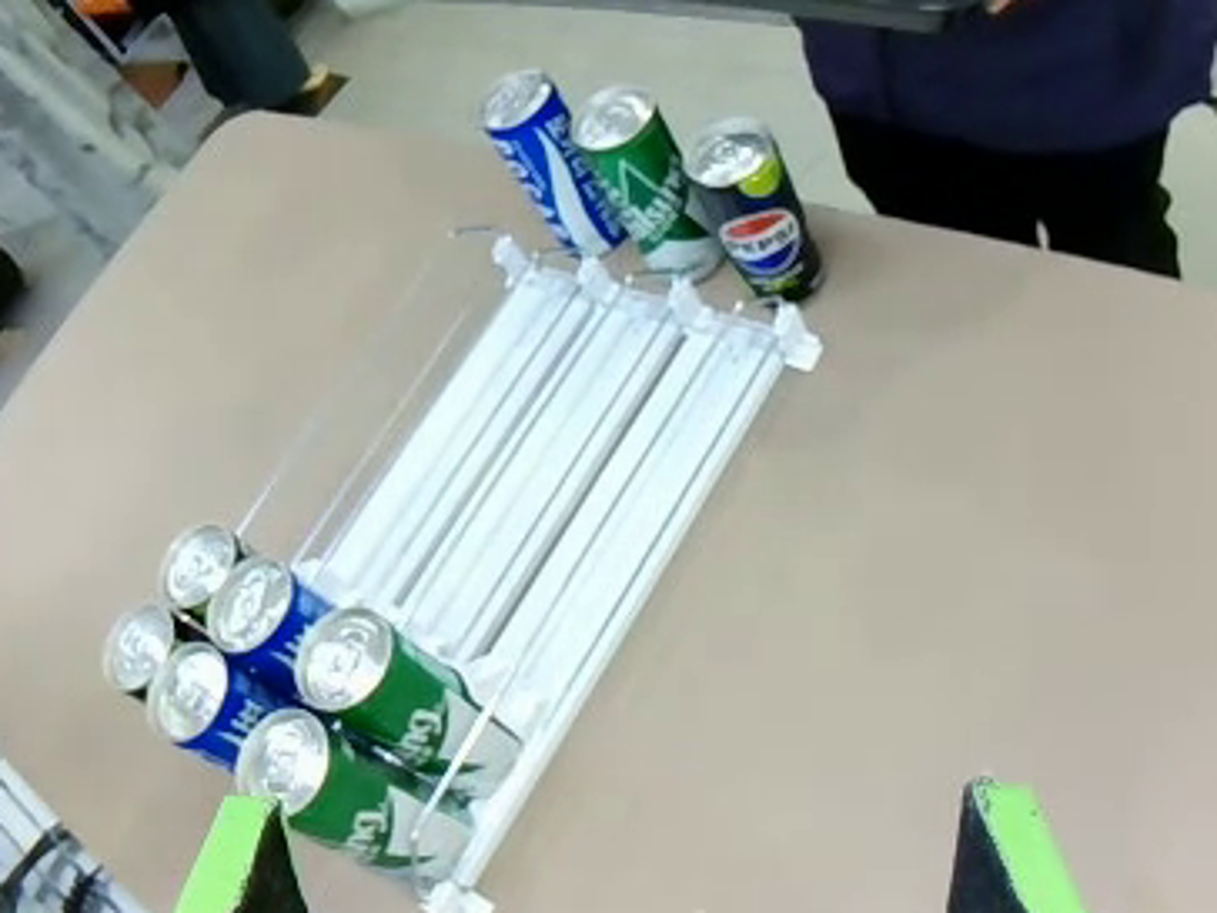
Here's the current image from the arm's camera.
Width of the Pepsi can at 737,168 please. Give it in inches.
2.0
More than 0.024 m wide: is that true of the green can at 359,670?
Yes.
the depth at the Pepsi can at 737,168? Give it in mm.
641
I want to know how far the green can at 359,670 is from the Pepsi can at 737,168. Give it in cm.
32.7
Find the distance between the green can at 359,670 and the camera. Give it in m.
0.515
